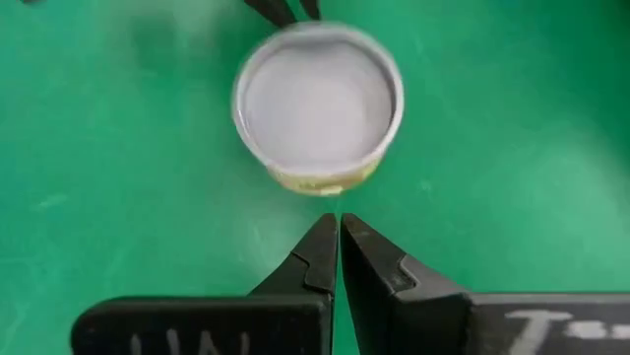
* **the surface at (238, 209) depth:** 0.148m.
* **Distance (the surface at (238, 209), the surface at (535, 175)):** 0.134m.
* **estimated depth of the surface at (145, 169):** 0.157m.
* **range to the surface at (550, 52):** 0.159m.
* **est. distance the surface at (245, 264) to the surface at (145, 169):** 0.069m.
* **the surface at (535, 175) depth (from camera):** 0.143m.
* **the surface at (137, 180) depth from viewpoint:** 0.155m.
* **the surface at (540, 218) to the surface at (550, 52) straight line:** 0.085m.
